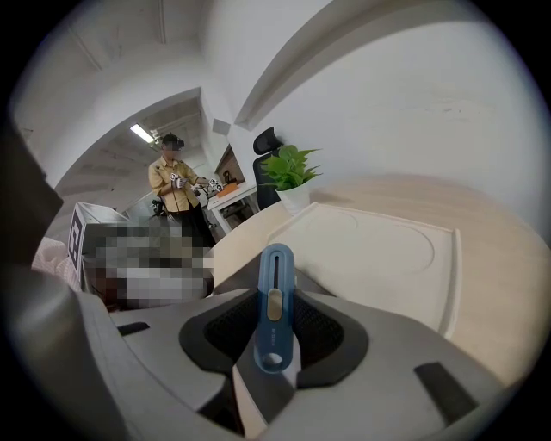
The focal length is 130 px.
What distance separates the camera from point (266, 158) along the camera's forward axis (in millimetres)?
1102

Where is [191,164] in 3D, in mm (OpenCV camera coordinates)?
(-3413, -2383, 4513)

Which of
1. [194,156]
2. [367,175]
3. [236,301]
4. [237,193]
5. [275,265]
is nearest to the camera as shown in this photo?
[236,301]

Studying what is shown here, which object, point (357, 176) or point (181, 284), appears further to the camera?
point (357, 176)

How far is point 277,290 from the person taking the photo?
0.323 feet

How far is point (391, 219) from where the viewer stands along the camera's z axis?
150 mm

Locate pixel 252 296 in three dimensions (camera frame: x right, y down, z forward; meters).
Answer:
(-0.018, 0.059, 0.094)

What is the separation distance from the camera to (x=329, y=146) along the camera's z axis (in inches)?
26.25

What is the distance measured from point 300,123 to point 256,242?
0.825 metres

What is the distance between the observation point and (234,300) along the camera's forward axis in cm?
8.2

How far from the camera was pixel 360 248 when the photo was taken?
141mm

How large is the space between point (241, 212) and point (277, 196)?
0.395 m

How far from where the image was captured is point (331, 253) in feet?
0.506

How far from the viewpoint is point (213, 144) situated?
2684 mm

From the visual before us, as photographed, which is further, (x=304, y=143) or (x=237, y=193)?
(x=237, y=193)

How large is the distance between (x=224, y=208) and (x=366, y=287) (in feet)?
4.643

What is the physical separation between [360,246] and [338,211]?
0.094m

